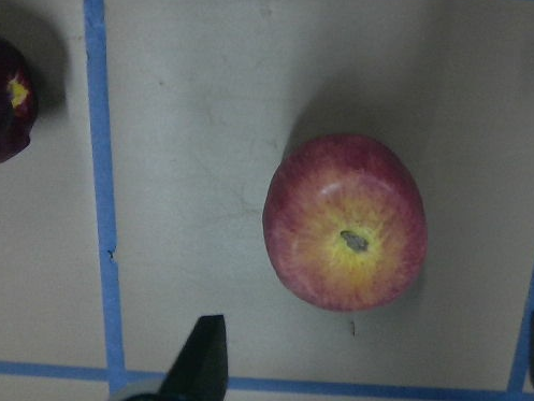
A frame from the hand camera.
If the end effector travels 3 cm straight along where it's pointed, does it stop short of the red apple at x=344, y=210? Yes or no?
yes

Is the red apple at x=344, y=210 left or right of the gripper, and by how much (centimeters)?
left 0.9

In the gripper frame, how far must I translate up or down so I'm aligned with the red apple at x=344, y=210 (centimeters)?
up 2.7

